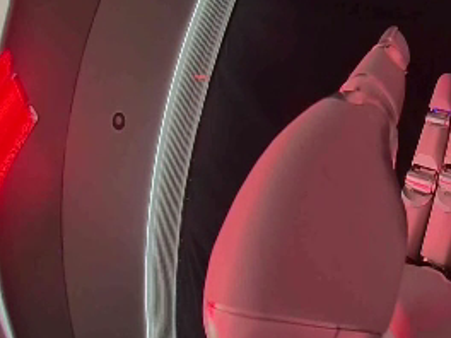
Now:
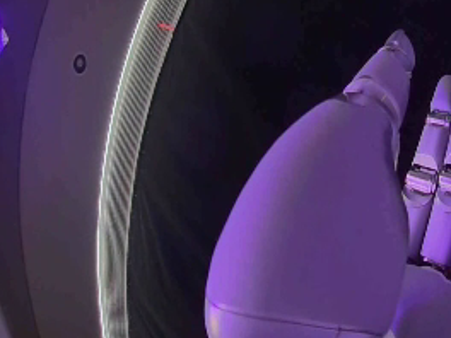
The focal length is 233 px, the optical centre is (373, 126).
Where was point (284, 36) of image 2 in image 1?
[320, 77]
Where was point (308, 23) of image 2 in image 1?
[343, 60]
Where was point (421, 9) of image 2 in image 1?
out of view
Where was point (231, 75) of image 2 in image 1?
[270, 121]
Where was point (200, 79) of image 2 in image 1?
[239, 126]
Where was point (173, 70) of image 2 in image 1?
[211, 120]
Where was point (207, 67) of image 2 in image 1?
[245, 114]
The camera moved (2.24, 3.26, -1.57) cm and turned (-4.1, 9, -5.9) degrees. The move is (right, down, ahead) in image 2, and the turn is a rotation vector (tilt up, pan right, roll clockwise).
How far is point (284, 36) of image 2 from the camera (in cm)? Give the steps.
Same point in image 1: (320, 77)
Lens distortion: too large to triangulate
Depth ≈ 72.5 cm
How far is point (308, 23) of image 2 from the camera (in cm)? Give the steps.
Same point in image 1: (343, 60)
Lens distortion: too large to triangulate
Depth ≈ 70.9 cm
